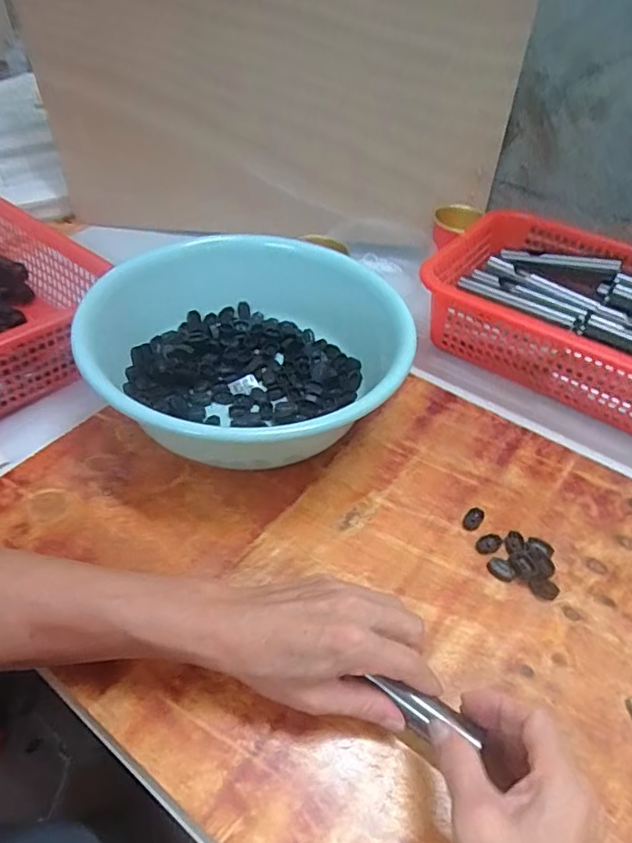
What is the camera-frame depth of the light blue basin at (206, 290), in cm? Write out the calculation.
Opposite edges: (71, 351), (416, 351)
True span parallel to the image plane ≈ 33.9 cm
Span in pixels = 416 − 71 = 345 px
Focal length ≈ 550 px
Distance = focal length × true span / span in pixels = 550 × 33.9 / 345 = 54.0 cm
